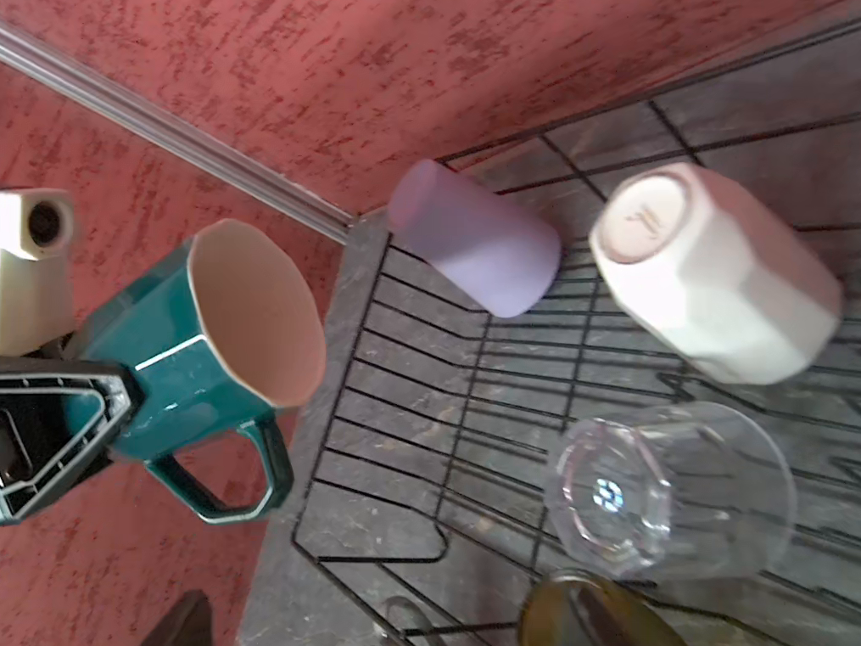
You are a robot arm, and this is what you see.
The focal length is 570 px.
- Suppose wrapping paper unrolled sideways across the frame reached the dark teal mug first and the lavender tumbler second. Which edge, right or left, did it start at?
- Left.
- If the arm must approach the lavender tumbler from the side without crossing over the dark teal mug in the image, should it come from the right or left?
- Right.
- If the camera fired its flash, would the dark teal mug catch less of that light than the lavender tumbler?
- No.
